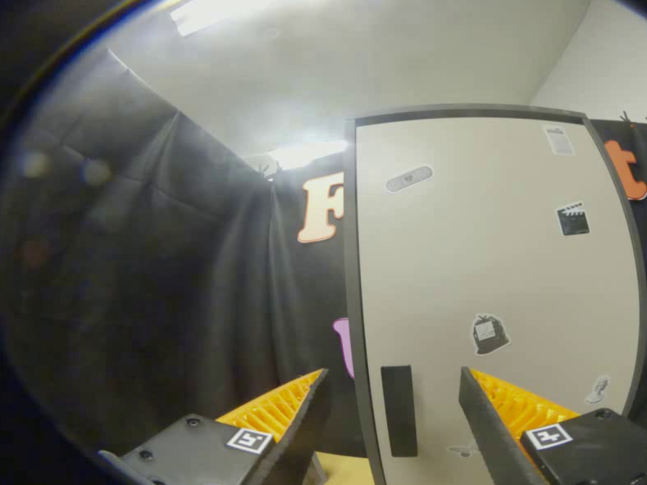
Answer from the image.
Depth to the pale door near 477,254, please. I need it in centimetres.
23.0 centimetres

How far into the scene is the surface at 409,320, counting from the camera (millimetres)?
240 millimetres

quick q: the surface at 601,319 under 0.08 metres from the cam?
no

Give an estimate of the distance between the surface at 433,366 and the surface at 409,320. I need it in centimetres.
5.9 centimetres

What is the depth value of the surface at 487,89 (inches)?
55.4 inches

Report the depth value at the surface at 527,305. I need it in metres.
0.197 metres

